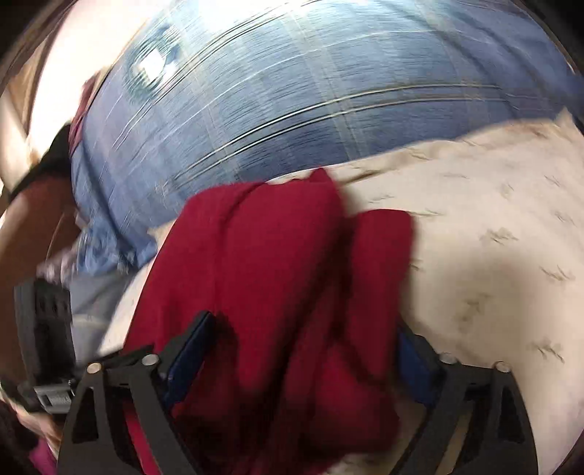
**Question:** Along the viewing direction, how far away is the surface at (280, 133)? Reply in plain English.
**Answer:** Roughly 243 millimeters from the viewpoint.

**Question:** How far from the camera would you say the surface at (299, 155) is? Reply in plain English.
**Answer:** Approximately 254 millimeters.

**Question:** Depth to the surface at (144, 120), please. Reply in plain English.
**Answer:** Roughly 281 millimeters.

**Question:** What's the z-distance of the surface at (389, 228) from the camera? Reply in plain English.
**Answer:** That's 130 millimeters.

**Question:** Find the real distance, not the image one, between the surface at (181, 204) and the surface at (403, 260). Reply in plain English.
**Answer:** ~346 millimeters

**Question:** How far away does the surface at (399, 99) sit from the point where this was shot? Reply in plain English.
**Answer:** Somewhere near 180 millimeters.

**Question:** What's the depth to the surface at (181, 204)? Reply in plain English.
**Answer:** 339 millimeters or so.

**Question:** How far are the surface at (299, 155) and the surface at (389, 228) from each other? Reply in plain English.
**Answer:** Around 167 millimeters, point to point.

